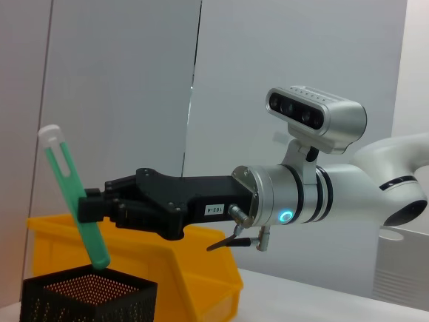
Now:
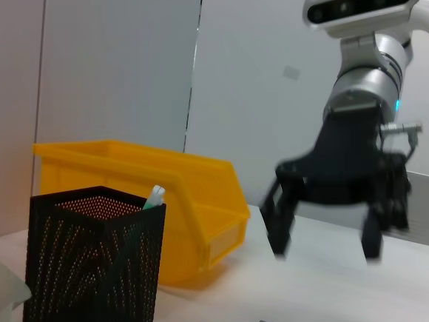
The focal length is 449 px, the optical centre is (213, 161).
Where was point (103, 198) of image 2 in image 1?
[94, 276]
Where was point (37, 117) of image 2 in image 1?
[32, 190]
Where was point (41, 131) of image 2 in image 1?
[35, 203]
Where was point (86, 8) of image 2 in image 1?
[84, 84]
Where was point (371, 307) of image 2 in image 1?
out of view
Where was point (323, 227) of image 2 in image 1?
[319, 293]
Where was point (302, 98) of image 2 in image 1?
hidden
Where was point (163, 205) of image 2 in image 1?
[155, 284]
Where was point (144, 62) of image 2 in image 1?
[139, 131]
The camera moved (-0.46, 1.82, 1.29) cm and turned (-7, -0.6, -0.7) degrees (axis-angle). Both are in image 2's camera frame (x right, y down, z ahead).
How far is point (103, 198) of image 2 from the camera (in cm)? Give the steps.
In image 1: (94, 276)
Lens distortion: small
Without the rotation = (94, 276) rotated by (7, 0.6, 0.7) degrees = (101, 217)
Shift in y = 217 - 198 = 19 px
Pixels from centre = 217 - 161 = 56 px
Depth = (focal length * move down - pixels from centre * move ahead) / shift = (449 * 1.82 - 56 * 1.29) / 19 = (817.18 - 72.24) / 19 = 744.94 / 19 = 39.2 cm
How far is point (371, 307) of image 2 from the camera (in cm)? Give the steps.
In image 1: out of view, so can't triangulate
Estimated depth: about 48.5 cm
